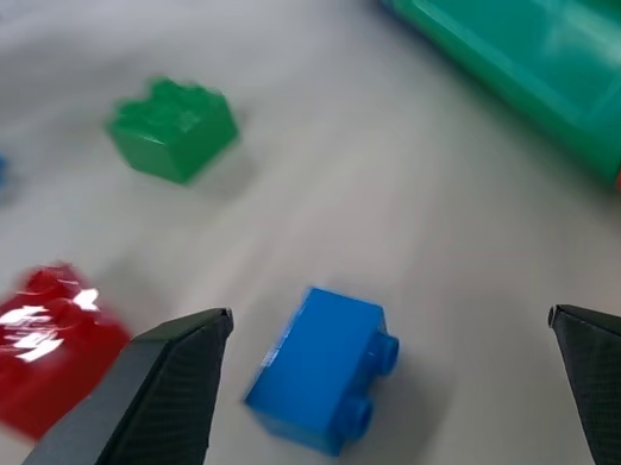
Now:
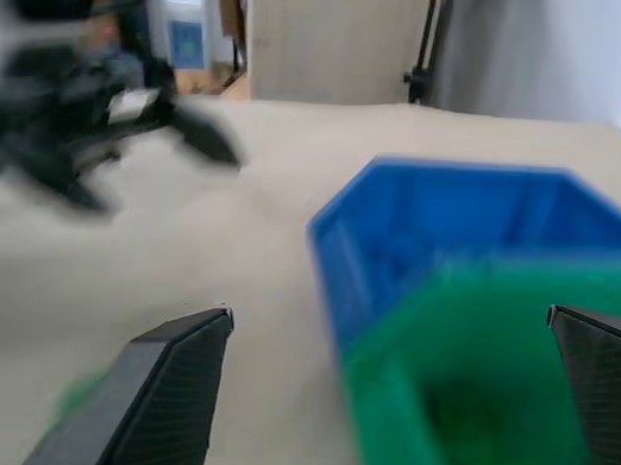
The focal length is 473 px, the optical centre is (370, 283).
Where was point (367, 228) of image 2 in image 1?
out of view
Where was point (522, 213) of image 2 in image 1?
out of view
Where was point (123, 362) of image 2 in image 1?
on the gripper
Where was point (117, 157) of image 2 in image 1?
out of view
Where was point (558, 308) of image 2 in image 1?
on the gripper
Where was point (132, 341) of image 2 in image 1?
on the gripper
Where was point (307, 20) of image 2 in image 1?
out of view
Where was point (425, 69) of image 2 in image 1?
out of view
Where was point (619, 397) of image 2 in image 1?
on the gripper
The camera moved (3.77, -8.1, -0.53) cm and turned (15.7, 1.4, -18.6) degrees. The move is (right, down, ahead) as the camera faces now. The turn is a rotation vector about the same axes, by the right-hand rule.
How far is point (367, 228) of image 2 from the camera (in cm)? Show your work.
In image 1: out of view, so can't triangulate
Estimated depth ~ 30.7 cm
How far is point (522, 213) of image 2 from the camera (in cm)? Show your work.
In image 1: out of view, so can't triangulate
Estimated depth ~ 33.3 cm
